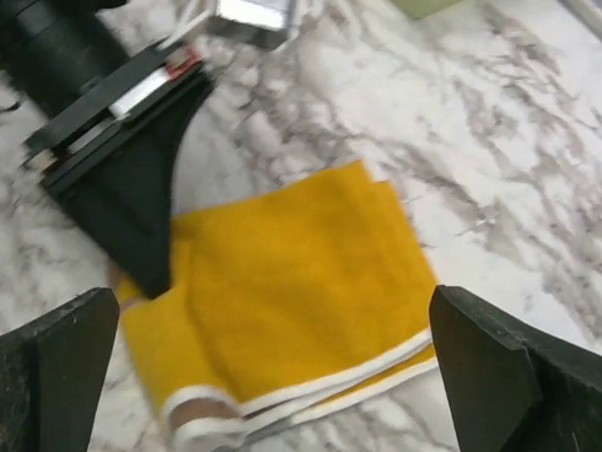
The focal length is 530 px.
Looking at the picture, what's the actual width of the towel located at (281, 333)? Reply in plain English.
To fit around the towel located at (281, 333), the fingers should spread 0.180 meters.
